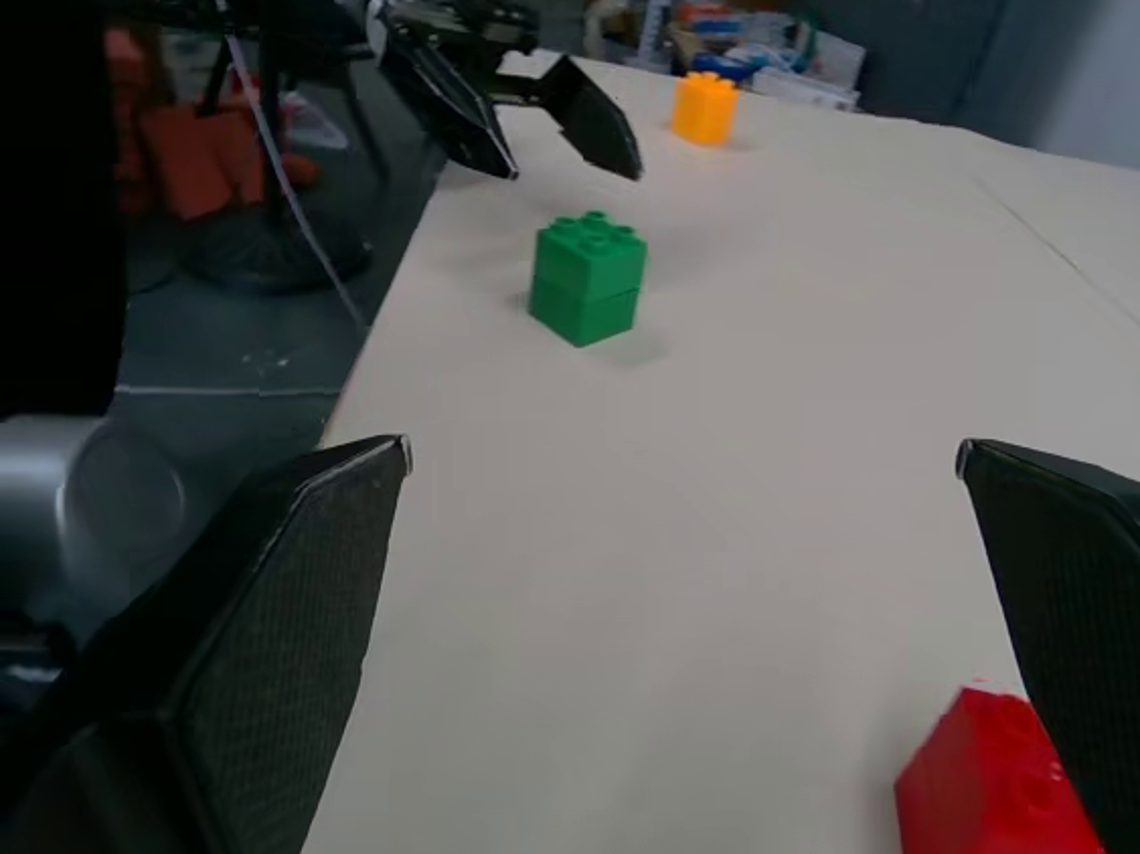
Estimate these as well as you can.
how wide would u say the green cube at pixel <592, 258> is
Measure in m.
0.042 m.
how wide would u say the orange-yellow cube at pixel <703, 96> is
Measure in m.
0.038 m.
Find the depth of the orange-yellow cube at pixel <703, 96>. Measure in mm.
535 mm.
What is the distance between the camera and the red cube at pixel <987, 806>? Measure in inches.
5.6 in.
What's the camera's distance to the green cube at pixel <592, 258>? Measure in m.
0.291 m.
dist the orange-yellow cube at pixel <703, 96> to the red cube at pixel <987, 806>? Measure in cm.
47.8 cm.
